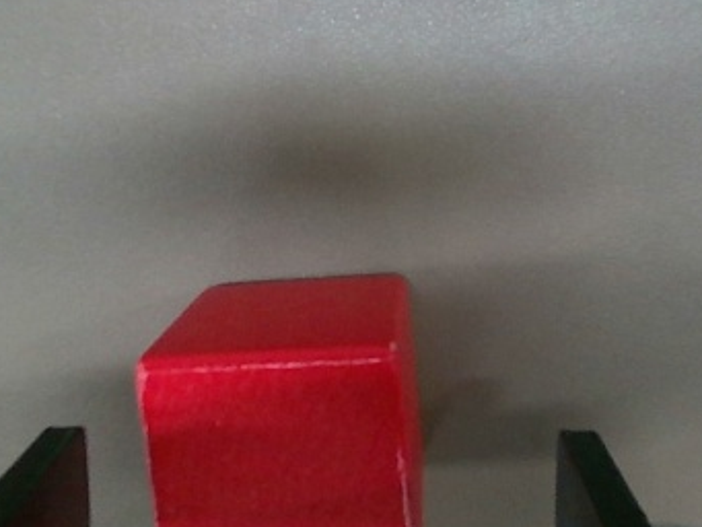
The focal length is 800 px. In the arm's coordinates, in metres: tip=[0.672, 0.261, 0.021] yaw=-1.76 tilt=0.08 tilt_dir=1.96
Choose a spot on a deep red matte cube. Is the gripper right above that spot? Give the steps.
Deep red matte cube: pixel (281, 435)
Going straight down, the gripper lands at: (324, 448)
Gap right in the image ≈ -0.006 m
Gap up in the image ≈ 0.011 m
Image right, in the arm's axes = (cos(yaw), sin(yaw)) = (cos(-1.76), sin(-1.76)) = (-0.188, -0.982)
Image up, in the arm's axes = (-sin(yaw), cos(yaw)) = (0.982, -0.188)
Move = gap right · image right + gap up · image up = -0.006 · (-0.188, -0.982) + 0.011 · (0.982, -0.188) = (0.012, 0.004) m
Target = tip + move = (0.672, 0.261) + (0.012, 0.004) = (0.684, 0.265) m
Length of the move = √(0.012² + 0.004²) = 0.013 m
Lined up (within 0.02 m)? 0.013 < 0.02, so yes
